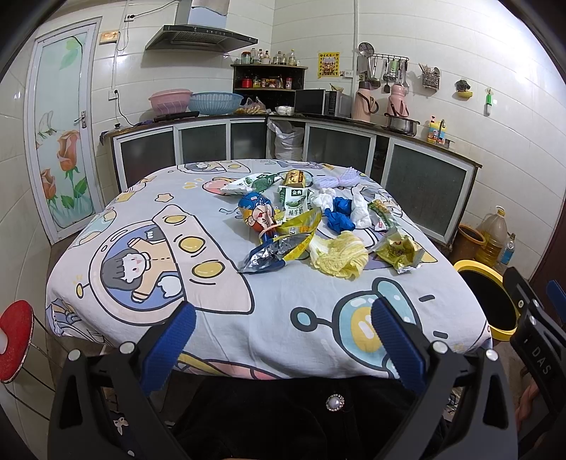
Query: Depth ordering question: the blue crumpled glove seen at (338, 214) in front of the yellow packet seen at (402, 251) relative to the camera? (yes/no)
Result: No
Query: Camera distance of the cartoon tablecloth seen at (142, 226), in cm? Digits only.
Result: 37.1
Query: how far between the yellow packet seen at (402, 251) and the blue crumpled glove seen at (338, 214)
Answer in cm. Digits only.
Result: 16.3
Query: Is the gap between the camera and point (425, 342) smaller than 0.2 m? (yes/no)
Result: Yes
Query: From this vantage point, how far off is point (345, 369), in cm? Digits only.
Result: 19.8
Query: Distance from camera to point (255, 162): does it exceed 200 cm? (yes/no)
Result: No
